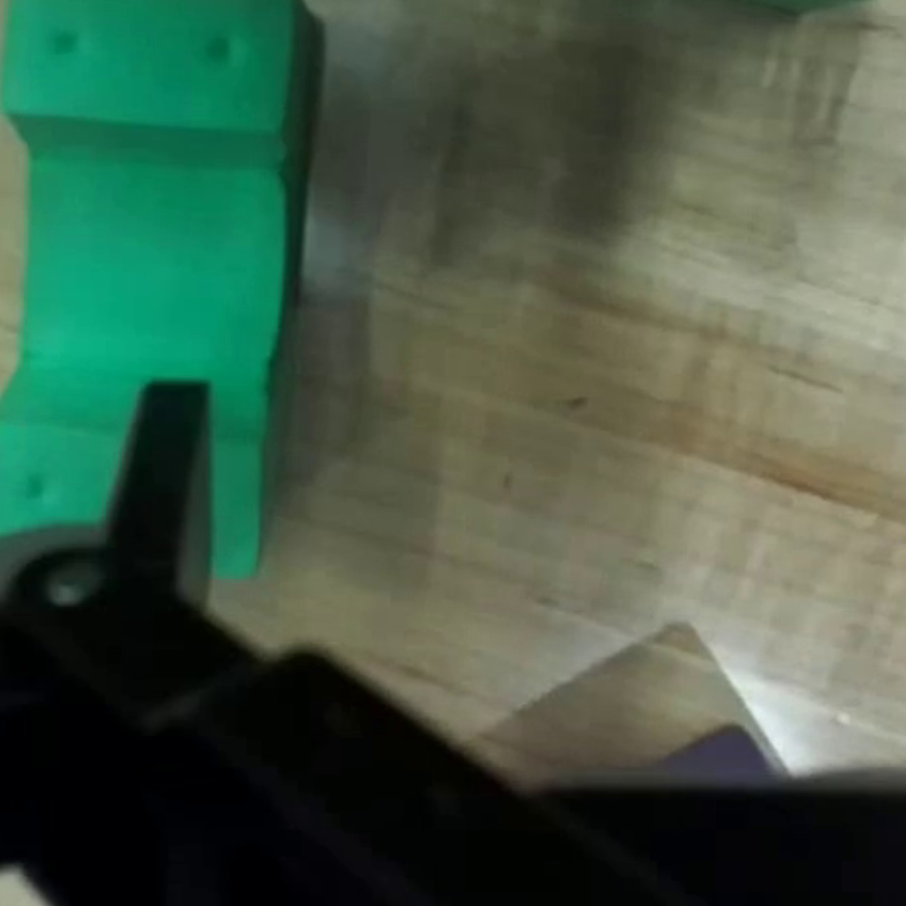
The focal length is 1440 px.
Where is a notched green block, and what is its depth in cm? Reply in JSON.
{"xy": [155, 245], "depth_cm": 19.9}
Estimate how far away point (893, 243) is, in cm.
21.6
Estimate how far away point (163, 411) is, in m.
0.144
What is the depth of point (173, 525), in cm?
12.5
